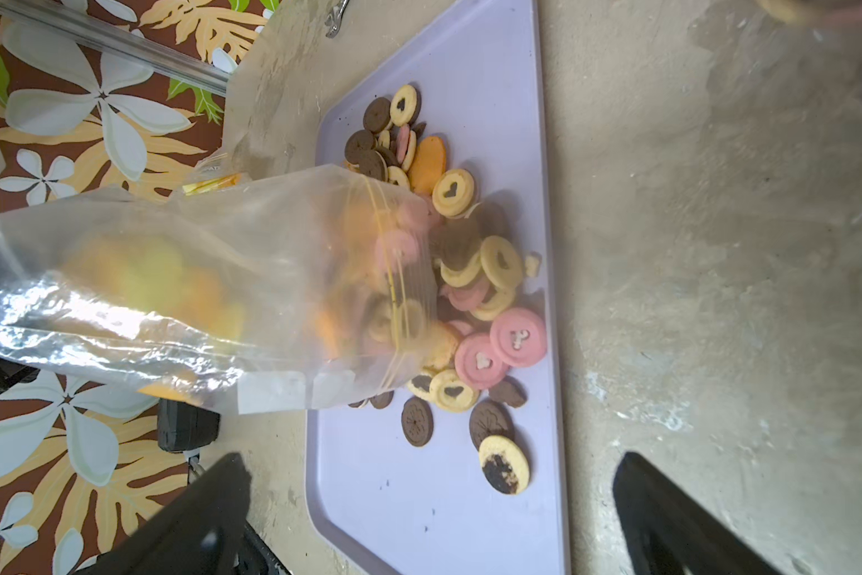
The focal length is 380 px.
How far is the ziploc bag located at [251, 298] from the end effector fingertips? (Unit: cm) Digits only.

12.0

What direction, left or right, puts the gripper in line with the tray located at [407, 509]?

left

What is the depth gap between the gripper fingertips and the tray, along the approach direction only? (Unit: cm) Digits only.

10.6

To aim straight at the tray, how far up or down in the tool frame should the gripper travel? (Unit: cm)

18.3 down

